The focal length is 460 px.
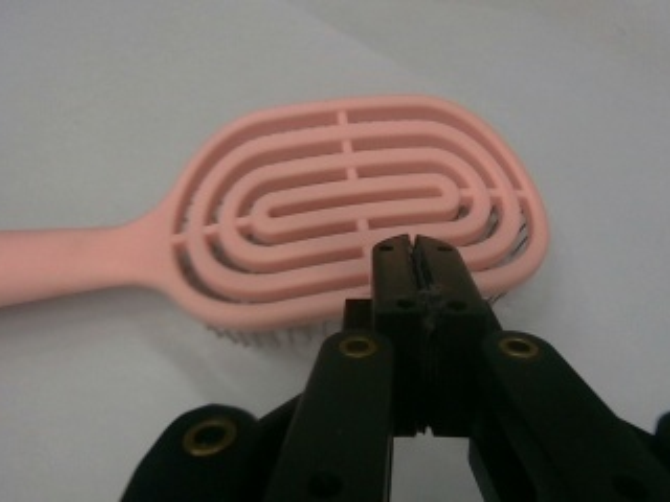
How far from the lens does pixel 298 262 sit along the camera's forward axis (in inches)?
4.85

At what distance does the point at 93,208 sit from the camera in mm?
171

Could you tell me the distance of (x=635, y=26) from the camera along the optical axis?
8.84 inches

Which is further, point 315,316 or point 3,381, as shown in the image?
point 3,381

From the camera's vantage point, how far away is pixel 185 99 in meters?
0.199

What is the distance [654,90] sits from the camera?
0.657ft

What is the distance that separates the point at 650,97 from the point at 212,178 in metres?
0.197

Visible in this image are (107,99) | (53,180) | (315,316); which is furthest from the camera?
(107,99)

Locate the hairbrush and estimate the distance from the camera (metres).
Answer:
[342, 197], 0.127 metres

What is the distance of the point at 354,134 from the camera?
136 millimetres

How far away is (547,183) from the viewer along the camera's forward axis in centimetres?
17.4

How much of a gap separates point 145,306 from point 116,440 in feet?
0.133

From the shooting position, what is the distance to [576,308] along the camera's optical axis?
0.148 metres

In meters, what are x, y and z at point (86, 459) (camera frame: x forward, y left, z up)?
(0.129, 0.068, -0.057)

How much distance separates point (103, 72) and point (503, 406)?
0.713 ft

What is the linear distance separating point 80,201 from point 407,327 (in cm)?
14.6

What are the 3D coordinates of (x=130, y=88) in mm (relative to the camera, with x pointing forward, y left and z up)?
(202, 88, 70)

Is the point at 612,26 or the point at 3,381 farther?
the point at 612,26
